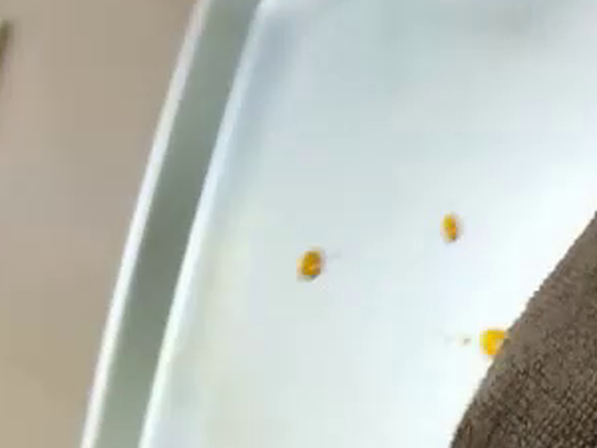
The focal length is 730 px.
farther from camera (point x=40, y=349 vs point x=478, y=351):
point x=40, y=349
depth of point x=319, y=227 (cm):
30.2
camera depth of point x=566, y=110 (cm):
24.2
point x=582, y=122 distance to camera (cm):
23.8
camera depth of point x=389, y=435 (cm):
26.1
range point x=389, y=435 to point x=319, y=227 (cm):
9.1
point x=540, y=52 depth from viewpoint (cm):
25.3
